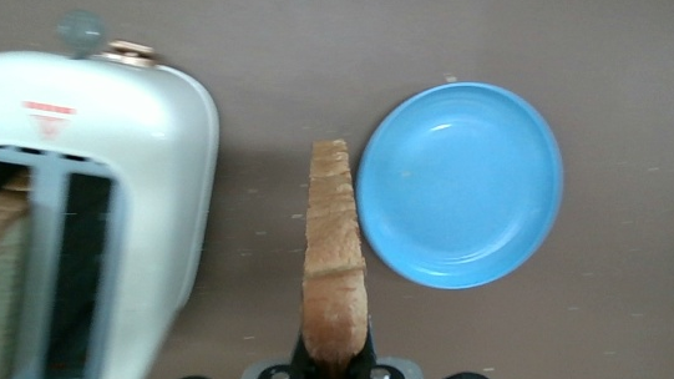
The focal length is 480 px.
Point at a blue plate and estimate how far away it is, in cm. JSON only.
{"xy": [459, 187], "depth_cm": 47.4}
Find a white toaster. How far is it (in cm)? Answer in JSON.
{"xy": [112, 131], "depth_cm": 26.3}
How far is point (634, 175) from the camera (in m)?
0.519
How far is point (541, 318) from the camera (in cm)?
52.4
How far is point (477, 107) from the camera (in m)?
0.460
